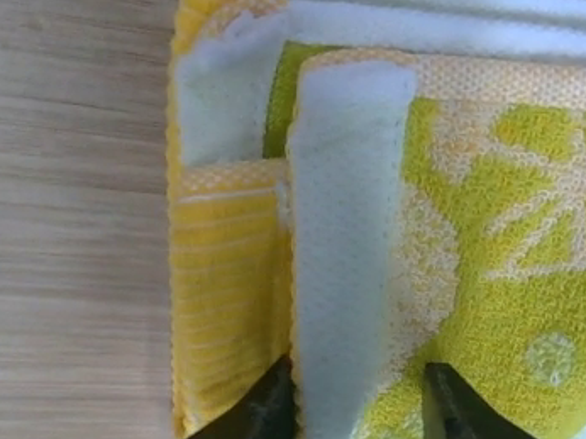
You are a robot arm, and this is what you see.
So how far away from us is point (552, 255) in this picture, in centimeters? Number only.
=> 13.1
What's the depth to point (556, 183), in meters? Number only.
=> 0.124
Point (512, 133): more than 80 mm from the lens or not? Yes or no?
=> yes
